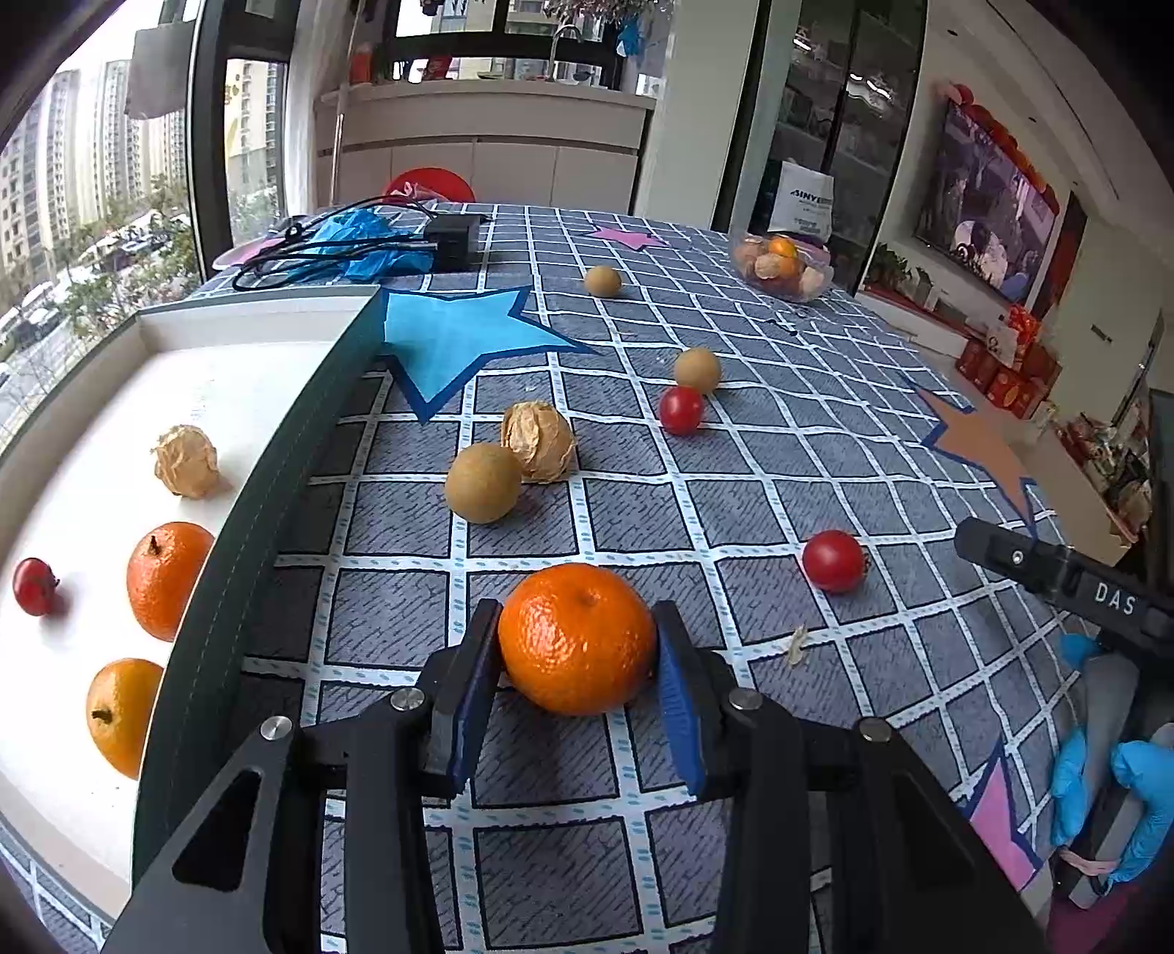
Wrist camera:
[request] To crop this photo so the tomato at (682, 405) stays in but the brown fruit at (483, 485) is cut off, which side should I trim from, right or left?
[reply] Left.
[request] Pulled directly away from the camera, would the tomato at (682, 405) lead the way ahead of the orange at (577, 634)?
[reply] Yes.
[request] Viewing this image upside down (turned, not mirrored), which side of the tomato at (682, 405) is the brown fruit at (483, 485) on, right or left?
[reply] Right.
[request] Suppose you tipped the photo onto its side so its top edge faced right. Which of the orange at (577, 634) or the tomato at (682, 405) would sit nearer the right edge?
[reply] The tomato.
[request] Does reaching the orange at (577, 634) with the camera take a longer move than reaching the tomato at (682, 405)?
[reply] No.
